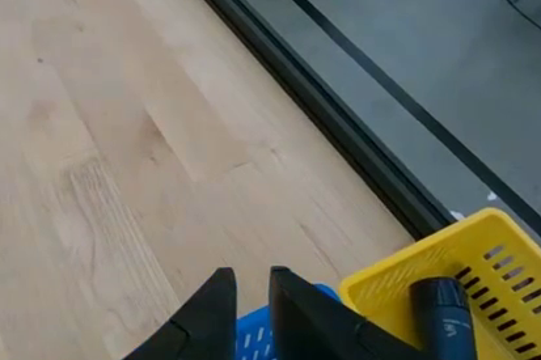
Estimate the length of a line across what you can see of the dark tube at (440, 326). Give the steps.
Real span: about 2.7 cm
Opposite edges: (417, 330), (472, 321)
Span in pixels = sqrt((472 - 417)^2 + (330 - 321)^2) = 56 px
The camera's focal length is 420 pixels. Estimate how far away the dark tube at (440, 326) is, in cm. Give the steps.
Depth = focal length * real span / span in pixels = 420 * 2.7 / 56 = 20.2 cm
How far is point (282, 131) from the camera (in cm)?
31.9
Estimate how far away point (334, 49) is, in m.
1.766
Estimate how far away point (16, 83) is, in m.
0.323
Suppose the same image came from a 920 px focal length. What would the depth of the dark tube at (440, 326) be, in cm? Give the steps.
Depth = focal length * real span / span in pixels = 920 * 2.7 / 56 = 44.4 cm
